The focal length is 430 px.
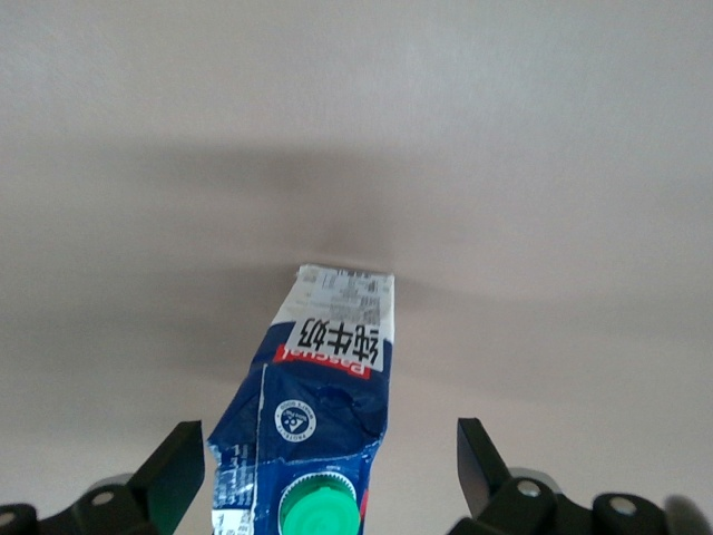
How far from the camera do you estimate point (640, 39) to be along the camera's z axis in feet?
0.945

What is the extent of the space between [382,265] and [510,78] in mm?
163

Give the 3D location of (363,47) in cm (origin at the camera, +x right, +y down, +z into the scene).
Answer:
(0.3, -15.2, 29.3)

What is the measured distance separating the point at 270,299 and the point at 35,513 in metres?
0.253

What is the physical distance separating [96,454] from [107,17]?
377 mm

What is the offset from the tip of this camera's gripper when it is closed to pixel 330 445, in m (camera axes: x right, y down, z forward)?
(-0.001, 0.009, 0.005)

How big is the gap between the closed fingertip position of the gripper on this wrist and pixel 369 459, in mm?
24

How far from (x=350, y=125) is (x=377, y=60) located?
1.83 inches

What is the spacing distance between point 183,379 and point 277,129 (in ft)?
0.760

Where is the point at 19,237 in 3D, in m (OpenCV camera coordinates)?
(-0.272, -0.025, 0.342)

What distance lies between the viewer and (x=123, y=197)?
1.083 feet

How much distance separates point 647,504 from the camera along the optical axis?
9.4cm

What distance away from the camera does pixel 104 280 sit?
1.155ft

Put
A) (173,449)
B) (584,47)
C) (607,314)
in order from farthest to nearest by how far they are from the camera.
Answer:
1. (607,314)
2. (584,47)
3. (173,449)

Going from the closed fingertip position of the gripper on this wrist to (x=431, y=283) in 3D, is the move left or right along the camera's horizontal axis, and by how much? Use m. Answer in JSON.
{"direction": "right", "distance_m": 0.069}

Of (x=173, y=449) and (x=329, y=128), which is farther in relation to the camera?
(x=329, y=128)

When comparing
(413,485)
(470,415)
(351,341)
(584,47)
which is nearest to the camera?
(351,341)

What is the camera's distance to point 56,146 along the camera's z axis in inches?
12.55

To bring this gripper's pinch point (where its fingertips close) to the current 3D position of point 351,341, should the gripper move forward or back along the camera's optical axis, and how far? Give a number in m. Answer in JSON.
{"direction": "forward", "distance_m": 0.062}

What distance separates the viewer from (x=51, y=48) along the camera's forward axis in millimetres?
298

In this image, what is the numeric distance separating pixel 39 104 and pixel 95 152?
0.048 metres

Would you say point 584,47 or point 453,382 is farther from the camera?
point 453,382

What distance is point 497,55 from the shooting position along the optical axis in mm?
293

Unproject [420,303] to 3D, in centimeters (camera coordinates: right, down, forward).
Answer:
(5.0, 2.8, 35.3)

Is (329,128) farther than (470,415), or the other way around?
(470,415)

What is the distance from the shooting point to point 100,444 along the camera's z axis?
405 millimetres

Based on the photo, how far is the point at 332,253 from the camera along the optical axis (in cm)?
34.1
